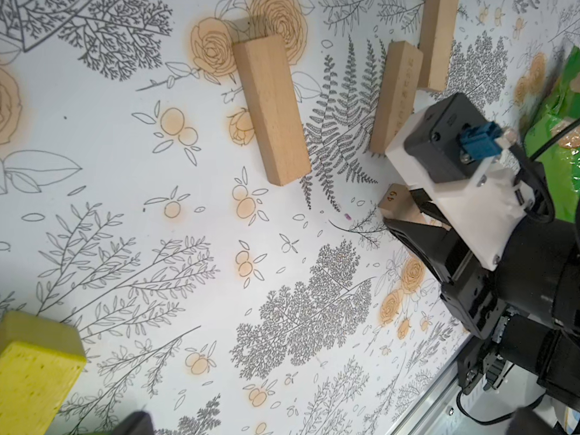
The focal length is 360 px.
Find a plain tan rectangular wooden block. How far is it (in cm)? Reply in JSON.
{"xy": [260, 56], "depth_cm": 18.9}
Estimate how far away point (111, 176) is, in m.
0.169
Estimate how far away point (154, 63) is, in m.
0.171
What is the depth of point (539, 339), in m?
0.468
